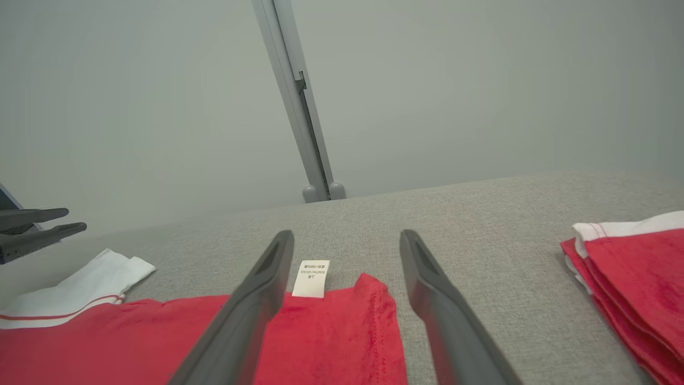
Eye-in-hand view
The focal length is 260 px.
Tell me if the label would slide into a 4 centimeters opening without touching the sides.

yes

